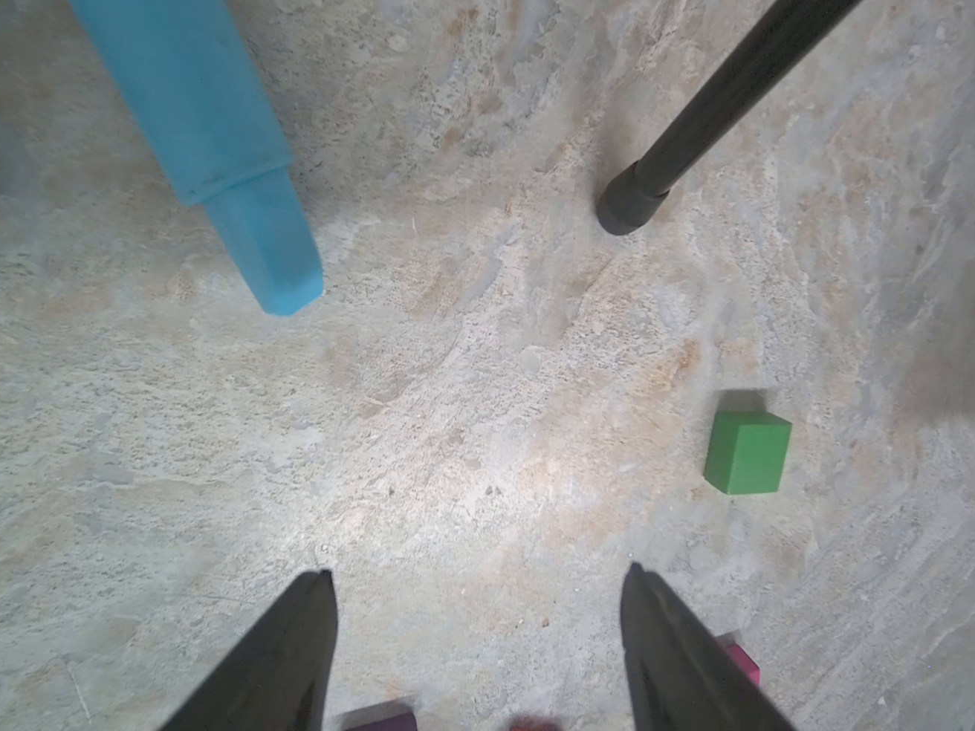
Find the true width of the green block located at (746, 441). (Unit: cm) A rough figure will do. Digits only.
3
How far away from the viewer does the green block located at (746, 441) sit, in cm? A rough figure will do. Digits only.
21
